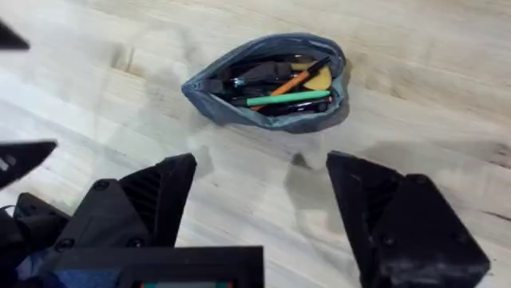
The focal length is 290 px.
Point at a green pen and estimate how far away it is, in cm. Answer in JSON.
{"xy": [314, 94], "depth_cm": 39.3}
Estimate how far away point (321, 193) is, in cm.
41.8
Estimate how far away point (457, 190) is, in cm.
37.0
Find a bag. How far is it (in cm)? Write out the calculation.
Pixel: (295, 43)
Edge pixels: (182, 87), (341, 81)
Size in the image = sqrt((341 - 182)**2 + (87 - 81)**2) = 159 px
Physical size ~ 21.4 cm
Depth = focal length * physical size / size in the image = 290 * 21.4 / 159 = 39.0 cm
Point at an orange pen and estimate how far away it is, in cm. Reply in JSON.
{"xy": [307, 73], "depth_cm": 38.9}
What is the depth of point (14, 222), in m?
0.472
